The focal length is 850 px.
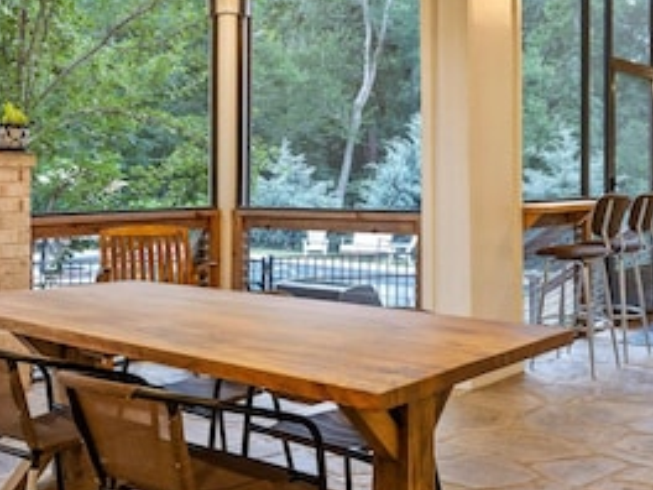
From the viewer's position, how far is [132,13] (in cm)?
561

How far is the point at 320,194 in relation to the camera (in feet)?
19.0

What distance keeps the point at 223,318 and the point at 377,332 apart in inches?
20.9

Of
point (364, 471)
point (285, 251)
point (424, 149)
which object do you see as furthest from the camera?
point (285, 251)

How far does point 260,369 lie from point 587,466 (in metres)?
2.04

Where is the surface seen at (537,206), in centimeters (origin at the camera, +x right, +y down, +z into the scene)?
(133, -25, 532)

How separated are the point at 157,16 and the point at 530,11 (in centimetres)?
253

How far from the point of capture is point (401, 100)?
5363 millimetres

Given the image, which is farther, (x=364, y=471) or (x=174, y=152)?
(x=174, y=152)

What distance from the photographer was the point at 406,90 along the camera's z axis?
210 inches

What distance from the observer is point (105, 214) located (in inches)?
212

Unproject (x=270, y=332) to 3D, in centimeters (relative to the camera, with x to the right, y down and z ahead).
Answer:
(-16, 24, 244)

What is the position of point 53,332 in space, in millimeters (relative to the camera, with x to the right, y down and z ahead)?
(-801, 252, 2551)

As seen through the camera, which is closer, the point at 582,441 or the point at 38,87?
the point at 582,441

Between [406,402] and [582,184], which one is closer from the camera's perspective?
[406,402]

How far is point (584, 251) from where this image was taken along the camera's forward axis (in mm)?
4920

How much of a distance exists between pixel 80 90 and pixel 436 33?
225 cm

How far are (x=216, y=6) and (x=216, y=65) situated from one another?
429mm

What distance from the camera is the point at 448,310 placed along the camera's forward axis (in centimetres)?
489

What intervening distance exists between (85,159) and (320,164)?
1.53 meters

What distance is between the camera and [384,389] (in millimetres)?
1822

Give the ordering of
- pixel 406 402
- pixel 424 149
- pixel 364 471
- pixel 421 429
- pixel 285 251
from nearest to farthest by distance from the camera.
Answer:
1. pixel 406 402
2. pixel 421 429
3. pixel 364 471
4. pixel 424 149
5. pixel 285 251

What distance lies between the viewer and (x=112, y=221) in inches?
212
